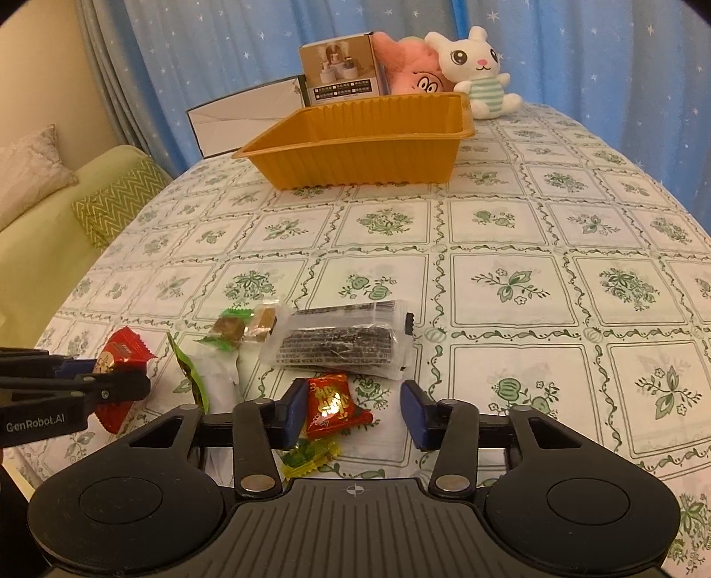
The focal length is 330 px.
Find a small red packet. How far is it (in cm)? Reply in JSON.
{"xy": [334, 412], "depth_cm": 15.3}
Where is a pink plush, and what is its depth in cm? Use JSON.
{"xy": [413, 71], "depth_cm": 49.1}
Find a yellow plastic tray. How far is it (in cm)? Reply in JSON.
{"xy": [381, 139], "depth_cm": 29.1}
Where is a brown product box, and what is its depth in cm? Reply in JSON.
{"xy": [341, 69], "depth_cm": 49.9}
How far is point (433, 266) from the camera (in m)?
0.243
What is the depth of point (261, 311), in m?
0.229
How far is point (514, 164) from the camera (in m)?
0.347
